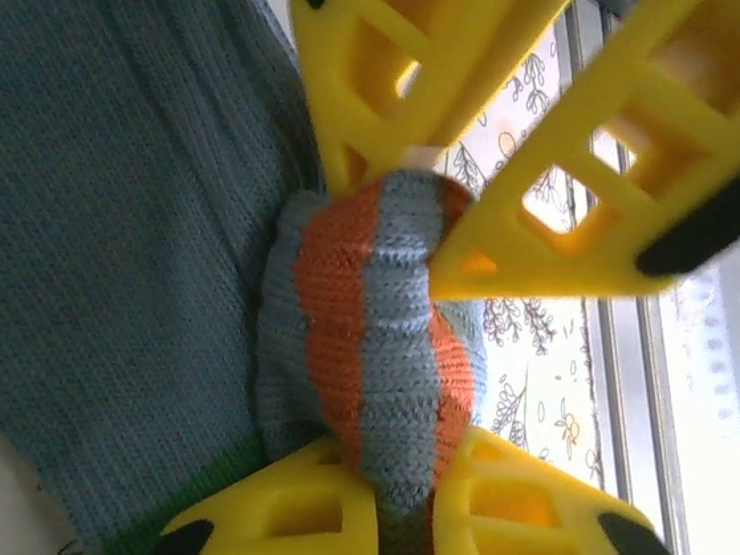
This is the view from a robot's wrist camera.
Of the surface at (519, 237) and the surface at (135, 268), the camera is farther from the surface at (135, 268).
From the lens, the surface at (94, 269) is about 84 millimeters away.
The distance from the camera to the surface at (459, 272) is 74 millimeters.
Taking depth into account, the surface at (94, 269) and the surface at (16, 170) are 18 millimeters apart.
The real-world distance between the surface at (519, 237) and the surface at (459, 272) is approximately 11 millimeters.
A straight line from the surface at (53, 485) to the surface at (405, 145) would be 71 millimeters long.
